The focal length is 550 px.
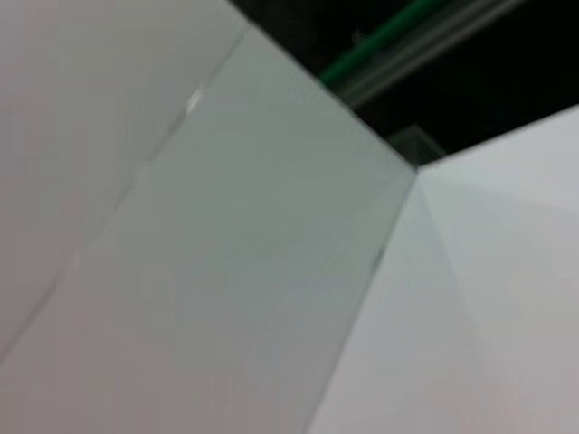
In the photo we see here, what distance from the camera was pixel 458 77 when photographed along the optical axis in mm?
2219

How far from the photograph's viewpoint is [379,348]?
731 mm

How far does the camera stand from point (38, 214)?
586 mm

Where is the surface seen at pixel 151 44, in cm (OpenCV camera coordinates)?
(-18.8, -22.6, 71.8)

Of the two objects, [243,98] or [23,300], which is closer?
[23,300]

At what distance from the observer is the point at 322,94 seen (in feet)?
2.873

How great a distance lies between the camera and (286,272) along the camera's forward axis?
2.490 feet

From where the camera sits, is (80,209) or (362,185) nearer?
(80,209)

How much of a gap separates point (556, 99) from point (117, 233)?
1981 millimetres

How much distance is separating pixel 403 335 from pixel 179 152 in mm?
374

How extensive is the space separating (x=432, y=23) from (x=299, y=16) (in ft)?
2.156

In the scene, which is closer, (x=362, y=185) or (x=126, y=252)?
(x=126, y=252)

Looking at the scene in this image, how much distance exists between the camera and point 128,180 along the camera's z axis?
65.6cm

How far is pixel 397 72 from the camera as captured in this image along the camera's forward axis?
210.1 centimetres

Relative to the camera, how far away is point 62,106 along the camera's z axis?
631 mm

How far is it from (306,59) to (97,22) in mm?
1813

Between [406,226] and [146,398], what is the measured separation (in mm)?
480

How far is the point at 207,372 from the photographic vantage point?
653 millimetres

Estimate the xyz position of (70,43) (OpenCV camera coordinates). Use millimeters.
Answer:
(-267, -207, 655)

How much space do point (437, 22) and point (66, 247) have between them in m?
1.619

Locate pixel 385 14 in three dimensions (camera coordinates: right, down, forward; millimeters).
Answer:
(359, -816, 2201)
